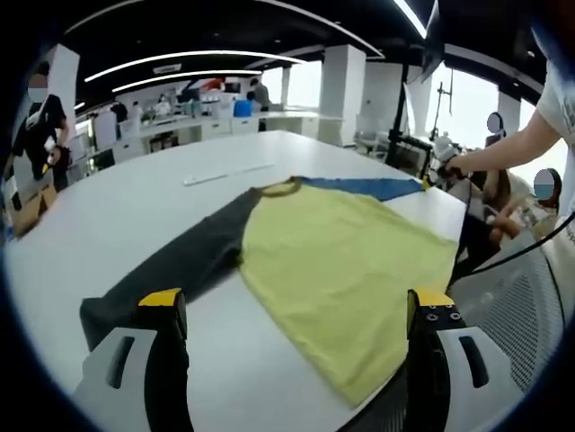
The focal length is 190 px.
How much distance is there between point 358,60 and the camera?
319.5 cm

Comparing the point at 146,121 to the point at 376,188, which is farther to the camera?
the point at 146,121

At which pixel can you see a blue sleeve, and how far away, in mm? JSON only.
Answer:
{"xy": [368, 189], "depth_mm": 494}

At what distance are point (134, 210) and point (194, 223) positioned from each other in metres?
0.216

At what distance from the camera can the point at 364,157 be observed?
0.814m

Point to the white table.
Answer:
[117,216]

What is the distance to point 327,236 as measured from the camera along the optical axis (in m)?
0.321

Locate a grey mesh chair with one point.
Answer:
(530, 306)

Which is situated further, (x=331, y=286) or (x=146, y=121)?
(x=146, y=121)

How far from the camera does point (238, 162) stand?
646 millimetres

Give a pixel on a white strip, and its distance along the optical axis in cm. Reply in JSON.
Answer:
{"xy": [225, 172], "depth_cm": 55.6}

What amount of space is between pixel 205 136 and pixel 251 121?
0.665 meters

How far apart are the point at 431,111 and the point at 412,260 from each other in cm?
449.5

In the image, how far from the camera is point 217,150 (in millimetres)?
783

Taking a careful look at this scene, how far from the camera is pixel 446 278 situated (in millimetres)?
231

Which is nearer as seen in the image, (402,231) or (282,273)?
(282,273)

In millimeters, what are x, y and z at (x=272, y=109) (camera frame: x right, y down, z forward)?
(-497, -2263, 3778)

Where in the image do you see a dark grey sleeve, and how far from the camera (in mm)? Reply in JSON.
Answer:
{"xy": [171, 270], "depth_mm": 229}

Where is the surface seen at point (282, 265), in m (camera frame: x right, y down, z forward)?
(-0.018, 0.075, 0.259)

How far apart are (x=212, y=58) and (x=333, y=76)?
3.723 m

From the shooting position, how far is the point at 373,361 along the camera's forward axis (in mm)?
142

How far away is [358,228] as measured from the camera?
1.135 ft
